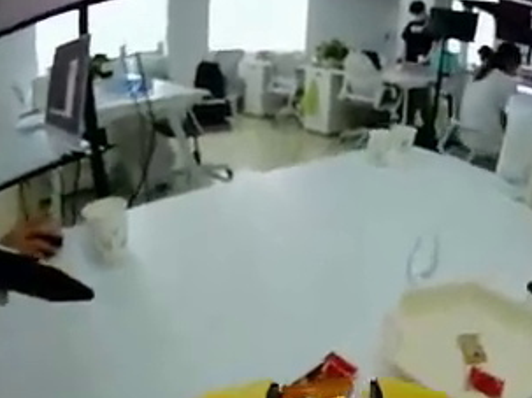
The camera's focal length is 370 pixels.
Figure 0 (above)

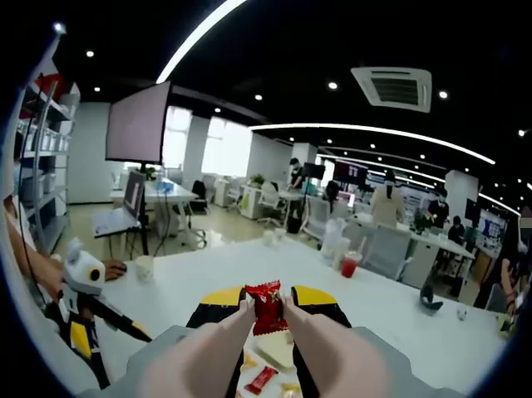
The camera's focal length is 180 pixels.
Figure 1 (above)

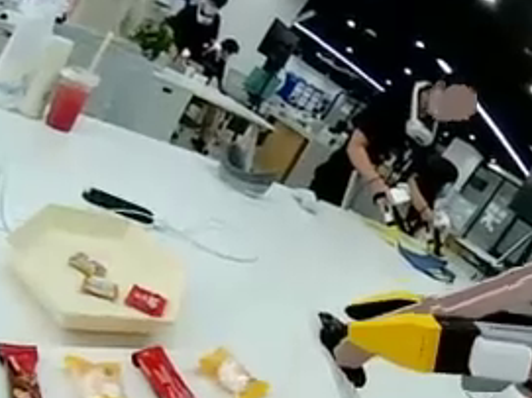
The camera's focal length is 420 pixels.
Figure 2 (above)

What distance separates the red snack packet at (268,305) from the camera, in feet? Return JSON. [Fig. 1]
{"answer_ft": 0.4}

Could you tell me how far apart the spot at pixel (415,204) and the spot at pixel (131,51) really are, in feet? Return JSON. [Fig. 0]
{"answer_ft": 15.1}

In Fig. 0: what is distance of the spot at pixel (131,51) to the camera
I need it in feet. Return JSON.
{"answer_ft": 14.3}

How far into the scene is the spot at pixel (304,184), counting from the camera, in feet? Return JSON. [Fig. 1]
{"answer_ft": 14.0}

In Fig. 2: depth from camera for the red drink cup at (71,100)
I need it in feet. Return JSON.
{"answer_ft": 2.6}

